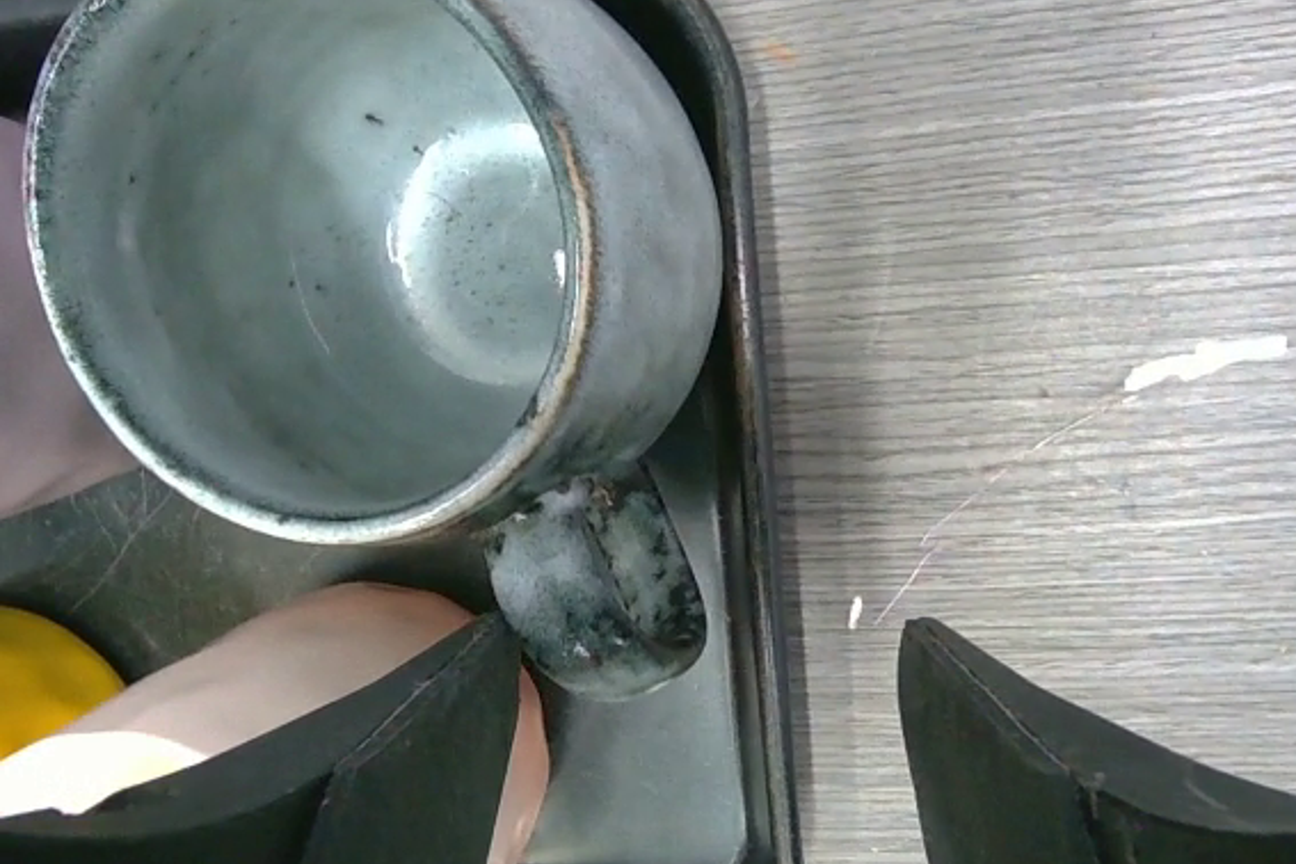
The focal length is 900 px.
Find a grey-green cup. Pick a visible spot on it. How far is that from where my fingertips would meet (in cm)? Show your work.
Where the fingertips would meet: pixel (705, 637), depth ~ 14.9 cm
Grey-green cup: pixel (373, 232), depth ~ 19.2 cm
Ahead = object depth - fingertip depth = 19.2 - 14.9 = 4.3 cm
Right of the fingertips ~ -7.2 cm
Down from the fingertips ~ -8.2 cm
Total distance = sqrt(ahead**2 + right**2 + down**2) = sqrt(4.3**2 + (-7.2)**2 + (-8.2)**2) = 11.7 cm
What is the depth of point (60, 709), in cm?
21.9
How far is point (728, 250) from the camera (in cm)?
16.9
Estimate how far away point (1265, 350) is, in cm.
18.2
